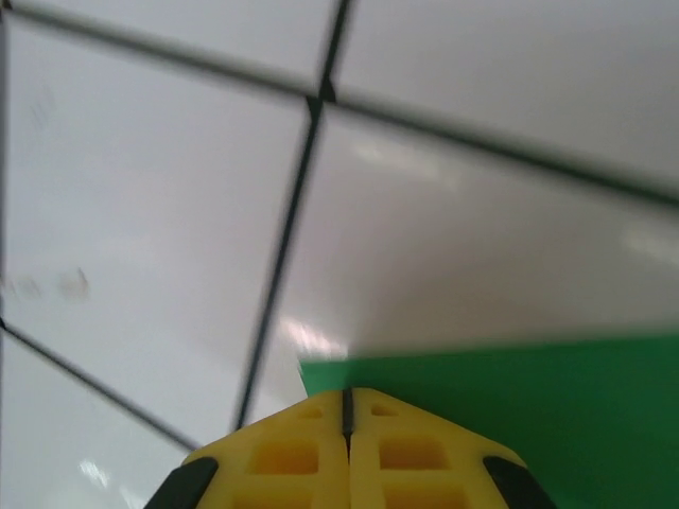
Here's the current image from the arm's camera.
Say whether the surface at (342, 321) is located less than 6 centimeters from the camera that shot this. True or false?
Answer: False
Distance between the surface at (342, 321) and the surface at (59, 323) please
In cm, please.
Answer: Best guess: 9.8 centimeters.
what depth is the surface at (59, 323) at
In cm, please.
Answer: Looks like 13.2 centimeters.
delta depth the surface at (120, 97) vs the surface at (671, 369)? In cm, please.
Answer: That's about 3.4 centimeters.
